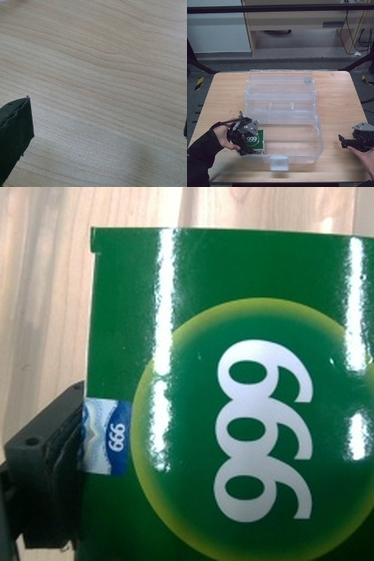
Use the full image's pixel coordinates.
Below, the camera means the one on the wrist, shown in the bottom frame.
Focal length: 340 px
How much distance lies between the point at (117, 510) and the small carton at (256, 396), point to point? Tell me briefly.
The 3D distance between the point at (117, 510) and the small carton at (256, 396) comes to 3.8 centimeters.
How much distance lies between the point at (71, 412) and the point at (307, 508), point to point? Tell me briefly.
The 3D distance between the point at (71, 412) and the point at (307, 508) comes to 5.5 centimeters.
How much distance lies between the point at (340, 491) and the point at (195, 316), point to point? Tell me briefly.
The 3D distance between the point at (340, 491) and the point at (195, 316) comes to 4.8 centimeters.
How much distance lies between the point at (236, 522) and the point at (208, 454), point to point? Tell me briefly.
The 3D distance between the point at (236, 522) and the point at (208, 454) comes to 1.5 centimeters.
